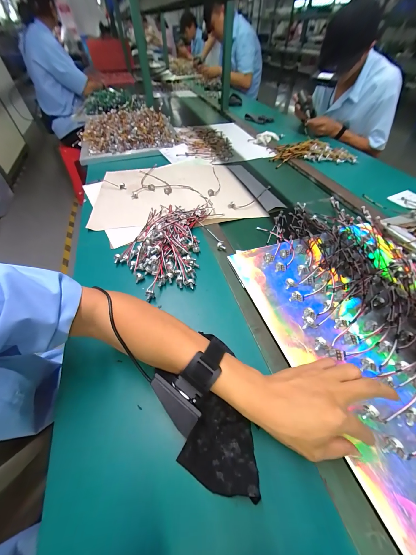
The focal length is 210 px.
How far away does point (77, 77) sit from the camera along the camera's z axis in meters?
1.300

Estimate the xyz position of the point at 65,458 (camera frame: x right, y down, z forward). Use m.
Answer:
(-0.191, 0.243, 0.277)

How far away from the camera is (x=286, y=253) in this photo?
0.439 meters

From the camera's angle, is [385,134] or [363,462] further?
[385,134]

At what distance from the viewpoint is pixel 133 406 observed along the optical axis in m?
0.312

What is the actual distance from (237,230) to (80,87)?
5.337 ft

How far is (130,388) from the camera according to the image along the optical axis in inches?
12.56

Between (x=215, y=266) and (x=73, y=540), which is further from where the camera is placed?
(x=215, y=266)

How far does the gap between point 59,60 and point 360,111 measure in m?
1.665

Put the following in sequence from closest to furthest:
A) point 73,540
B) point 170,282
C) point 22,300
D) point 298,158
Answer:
point 22,300
point 73,540
point 170,282
point 298,158

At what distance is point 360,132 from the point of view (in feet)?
3.100

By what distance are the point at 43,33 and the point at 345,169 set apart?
1.853 metres

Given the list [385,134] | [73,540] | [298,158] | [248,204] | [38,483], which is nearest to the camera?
[73,540]

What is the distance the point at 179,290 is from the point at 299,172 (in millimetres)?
669

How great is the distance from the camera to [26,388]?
0.745 feet

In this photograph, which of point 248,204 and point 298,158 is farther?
point 298,158

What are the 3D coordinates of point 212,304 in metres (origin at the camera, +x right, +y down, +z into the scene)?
(0.010, 0.052, 0.405)

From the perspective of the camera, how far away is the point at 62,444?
0.285 meters

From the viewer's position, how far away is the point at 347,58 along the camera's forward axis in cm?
74.4

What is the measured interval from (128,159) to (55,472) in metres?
0.918

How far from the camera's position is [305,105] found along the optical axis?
0.954 metres

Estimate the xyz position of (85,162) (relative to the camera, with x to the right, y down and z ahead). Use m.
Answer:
(-0.465, -0.437, 0.783)

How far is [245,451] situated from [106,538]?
0.583 ft
